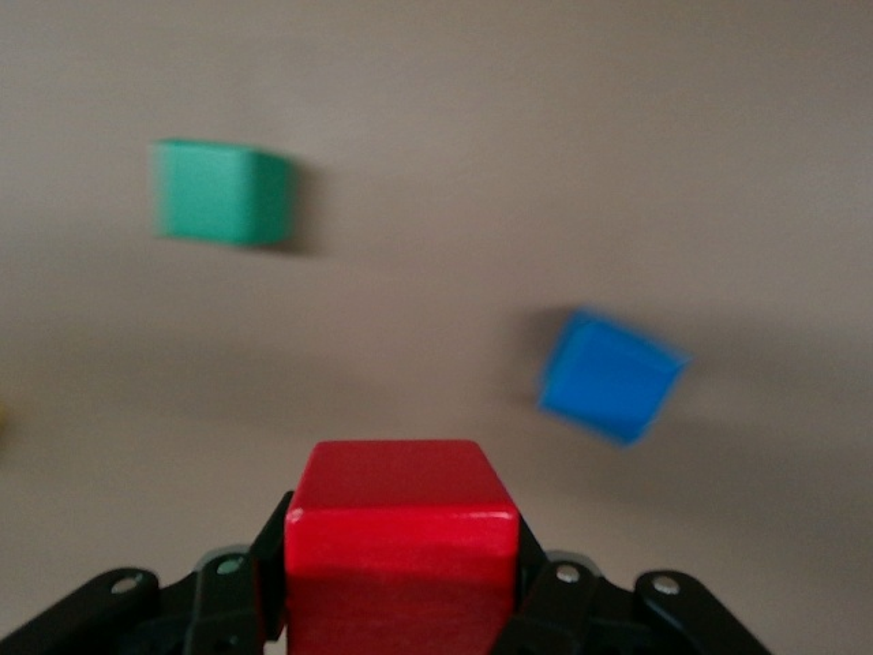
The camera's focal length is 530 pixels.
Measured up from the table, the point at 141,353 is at 0.000 m.
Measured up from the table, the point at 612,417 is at 0.050 m.
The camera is 0.301 m above the table.
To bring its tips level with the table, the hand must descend 0.158 m.
